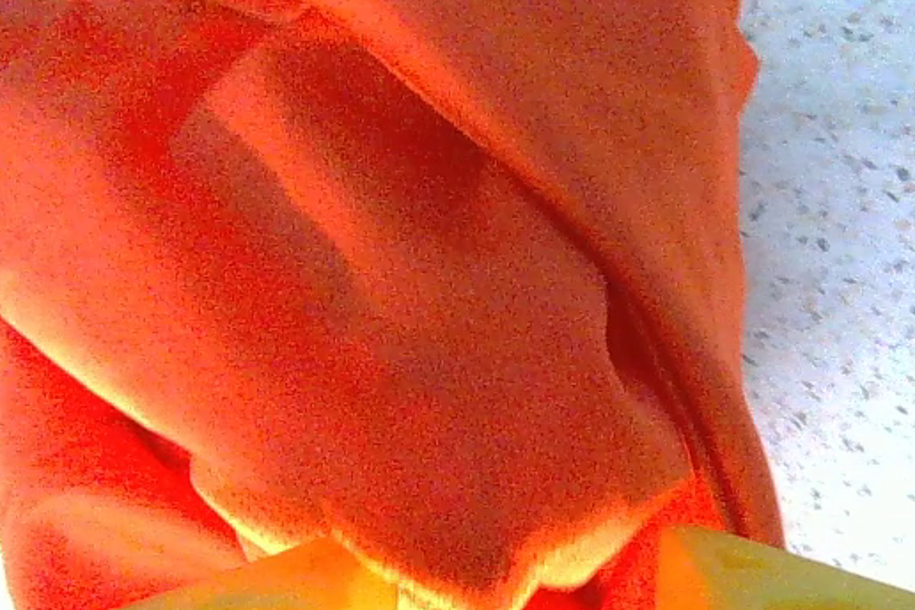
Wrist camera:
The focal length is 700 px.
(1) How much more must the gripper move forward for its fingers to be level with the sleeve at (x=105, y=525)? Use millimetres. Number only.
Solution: 47
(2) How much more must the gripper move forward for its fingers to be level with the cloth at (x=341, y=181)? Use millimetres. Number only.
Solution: 24
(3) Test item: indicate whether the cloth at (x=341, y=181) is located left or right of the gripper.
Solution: left
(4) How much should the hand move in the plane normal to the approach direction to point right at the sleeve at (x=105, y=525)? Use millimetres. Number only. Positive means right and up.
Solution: (-93, -40)
